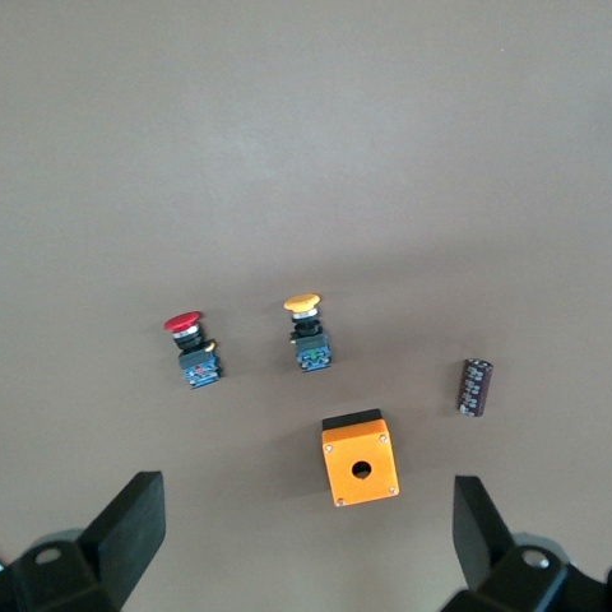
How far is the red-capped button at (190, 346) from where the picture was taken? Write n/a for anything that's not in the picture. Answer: About 20.7 inches.
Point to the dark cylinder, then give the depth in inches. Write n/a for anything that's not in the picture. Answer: (474, 386), 22.1 inches
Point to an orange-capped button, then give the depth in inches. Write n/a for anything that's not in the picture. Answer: (307, 330), 21.0 inches
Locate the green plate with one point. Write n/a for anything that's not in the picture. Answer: n/a
